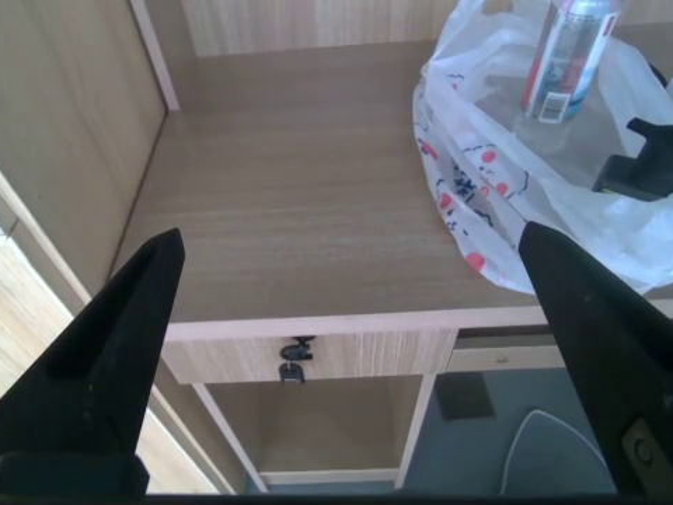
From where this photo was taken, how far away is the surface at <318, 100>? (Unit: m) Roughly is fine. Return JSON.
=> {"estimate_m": 0.56}
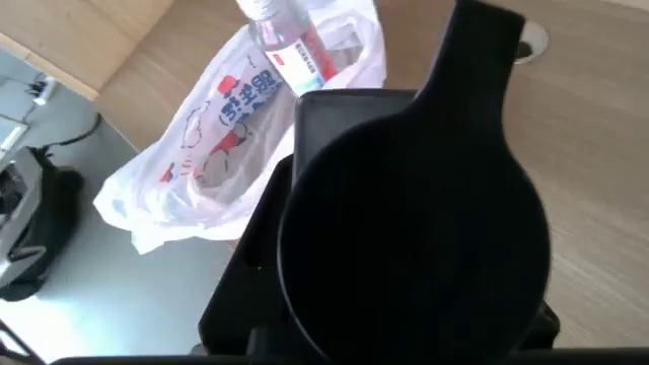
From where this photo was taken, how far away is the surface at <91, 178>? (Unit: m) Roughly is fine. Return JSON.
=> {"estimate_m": 1.56}
